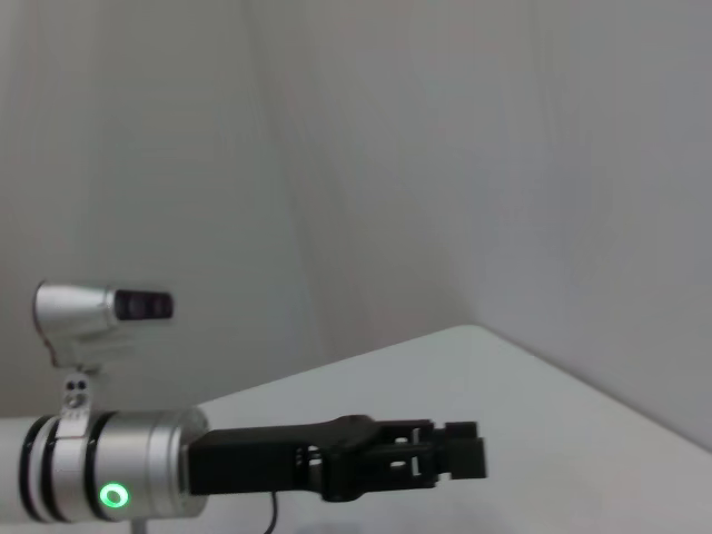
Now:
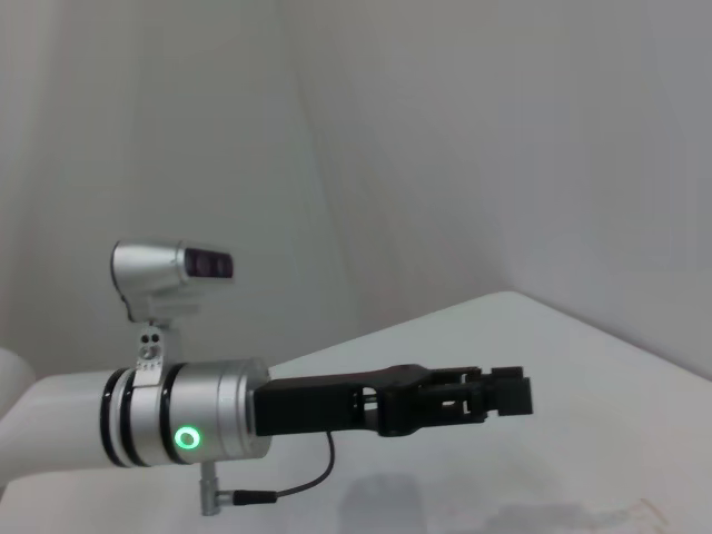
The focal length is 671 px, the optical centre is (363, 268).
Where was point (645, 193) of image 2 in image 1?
[607, 234]
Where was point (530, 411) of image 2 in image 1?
[483, 475]
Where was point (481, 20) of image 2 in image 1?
[447, 52]
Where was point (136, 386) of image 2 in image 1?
[59, 437]
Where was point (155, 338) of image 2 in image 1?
[81, 385]
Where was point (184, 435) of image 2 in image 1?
[110, 493]
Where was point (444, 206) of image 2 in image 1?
[407, 235]
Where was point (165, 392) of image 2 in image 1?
[91, 443]
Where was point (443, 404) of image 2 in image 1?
[391, 465]
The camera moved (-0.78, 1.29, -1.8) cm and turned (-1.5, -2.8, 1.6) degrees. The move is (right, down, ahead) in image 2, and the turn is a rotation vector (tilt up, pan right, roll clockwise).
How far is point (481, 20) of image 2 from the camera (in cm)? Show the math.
Same point in image 1: (447, 52)
Lens distortion: small
Without the rotation = (447, 52) rotated by (1.5, 2.8, -1.6) degrees = (475, 28)
Disparity in y = 28 - 20 = 8 px, too small to triangulate
Depth by eye: about 64.5 cm
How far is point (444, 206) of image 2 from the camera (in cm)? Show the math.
Same point in image 1: (407, 235)
Lens distortion: small
Without the rotation = (407, 235) rotated by (1.5, 2.8, -1.6) degrees = (439, 215)
Disparity in y = 215 - 206 = 9 px, too small to triangulate
Depth by eye: about 82.1 cm
